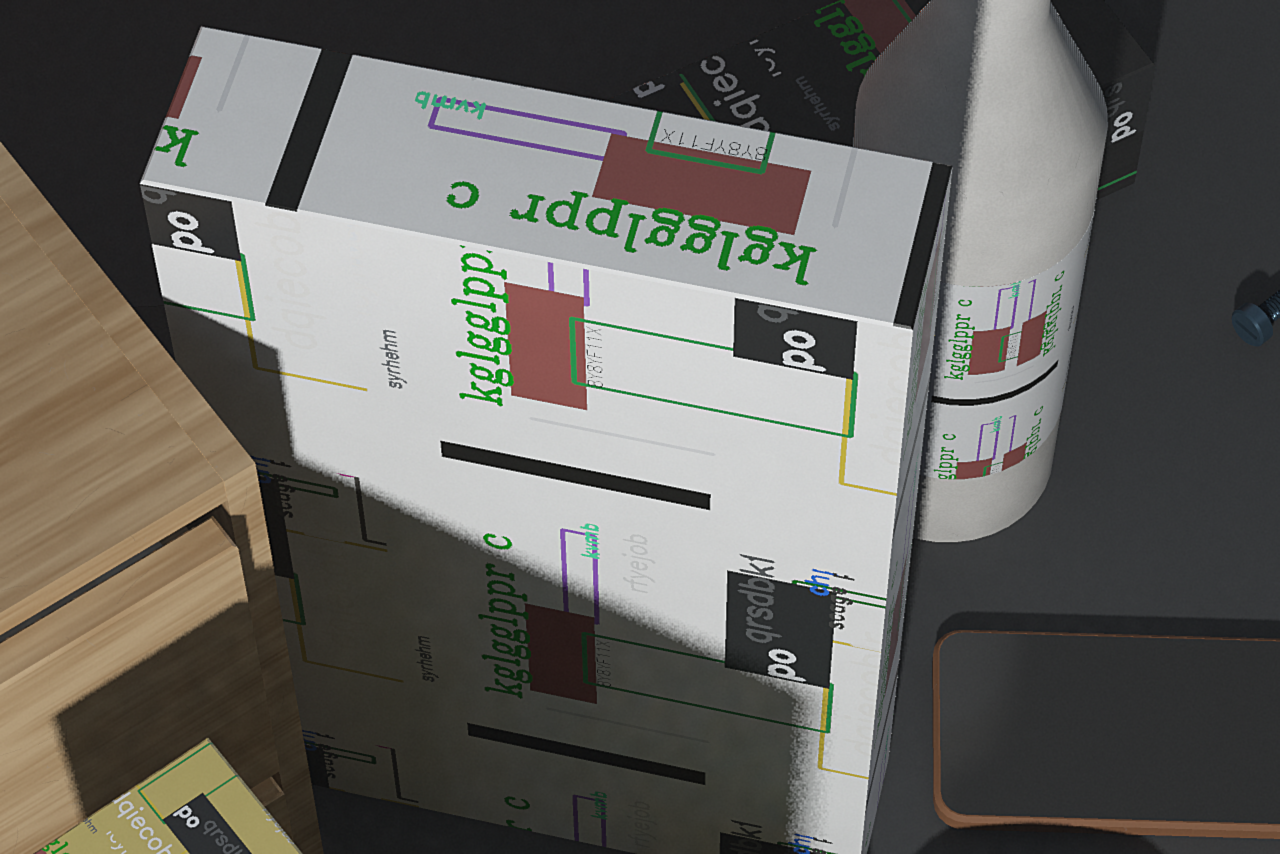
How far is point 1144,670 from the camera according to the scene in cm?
120.6

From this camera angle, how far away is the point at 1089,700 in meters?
1.200

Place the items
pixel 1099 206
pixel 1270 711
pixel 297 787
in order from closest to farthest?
pixel 297 787 → pixel 1270 711 → pixel 1099 206

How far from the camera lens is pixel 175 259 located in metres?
0.953

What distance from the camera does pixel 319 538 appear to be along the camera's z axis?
3.468ft

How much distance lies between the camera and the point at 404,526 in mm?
1040

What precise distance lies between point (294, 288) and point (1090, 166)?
0.885 ft

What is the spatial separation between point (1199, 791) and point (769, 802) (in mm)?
150

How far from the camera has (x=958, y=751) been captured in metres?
1.190

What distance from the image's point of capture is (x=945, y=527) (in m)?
1.235

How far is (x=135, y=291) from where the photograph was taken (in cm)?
130.2

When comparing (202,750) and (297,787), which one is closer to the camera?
(202,750)

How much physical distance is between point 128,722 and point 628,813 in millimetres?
240

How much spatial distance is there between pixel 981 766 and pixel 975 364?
13.4cm

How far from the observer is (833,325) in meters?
0.907

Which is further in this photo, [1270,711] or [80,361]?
[1270,711]

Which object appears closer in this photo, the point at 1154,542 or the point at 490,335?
the point at 490,335

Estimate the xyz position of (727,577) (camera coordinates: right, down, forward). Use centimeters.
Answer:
(2.4, 4.2, 102.1)

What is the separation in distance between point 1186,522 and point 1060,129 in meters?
0.215

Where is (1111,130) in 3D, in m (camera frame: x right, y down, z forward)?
(0.165, -0.104, 1.286)

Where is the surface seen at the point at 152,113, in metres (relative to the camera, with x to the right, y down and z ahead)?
(-0.179, -0.115, 1.345)

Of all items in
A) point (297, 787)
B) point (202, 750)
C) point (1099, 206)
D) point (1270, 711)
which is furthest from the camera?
point (1099, 206)

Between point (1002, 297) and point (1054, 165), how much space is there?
0.182ft
